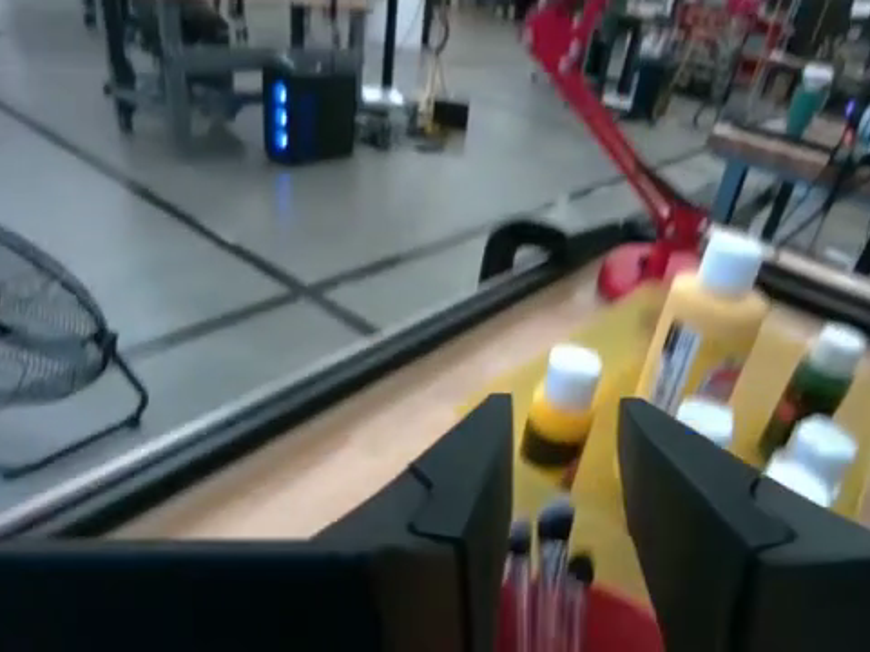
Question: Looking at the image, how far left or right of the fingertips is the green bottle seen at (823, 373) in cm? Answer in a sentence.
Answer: The horizontal offset in the image from the tool tip to the green bottle seen at (823, 373) is 18.3 centimetres to the right.

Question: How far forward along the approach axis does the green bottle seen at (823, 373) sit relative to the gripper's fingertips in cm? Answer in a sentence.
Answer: Moving straight along its axis, the tool tip reaches the level of the green bottle seen at (823, 373) after 23.9 centimetres.

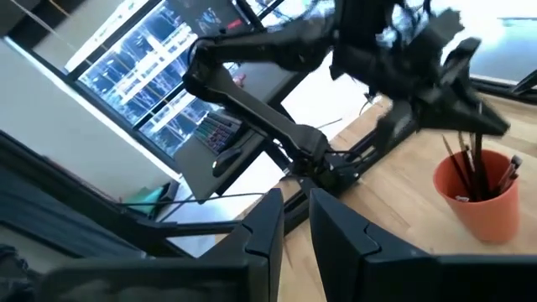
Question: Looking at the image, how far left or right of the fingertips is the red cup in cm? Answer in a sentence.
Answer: The horizontal offset in the image from the tool tip to the red cup is 24.6 centimetres to the right.

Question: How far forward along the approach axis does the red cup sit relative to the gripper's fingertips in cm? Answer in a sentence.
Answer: Moving straight along its axis, the tool tip reaches the level of the red cup after 17.8 centimetres.

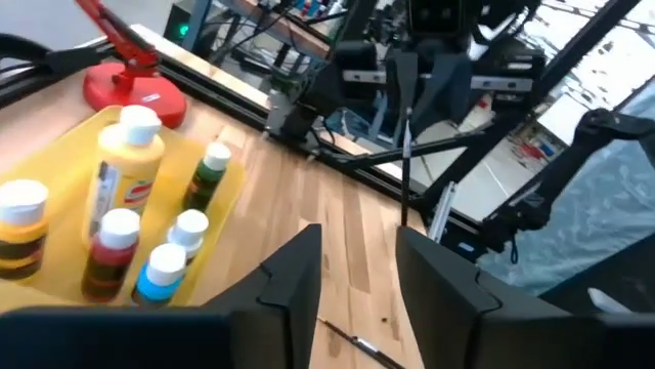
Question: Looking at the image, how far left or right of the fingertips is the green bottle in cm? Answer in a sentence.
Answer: The horizontal offset in the image from the tool tip to the green bottle is 15.3 centimetres to the left.

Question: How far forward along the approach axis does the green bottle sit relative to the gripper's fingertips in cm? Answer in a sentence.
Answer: Moving straight along its axis, the tool tip reaches the level of the green bottle after 28.8 centimetres.

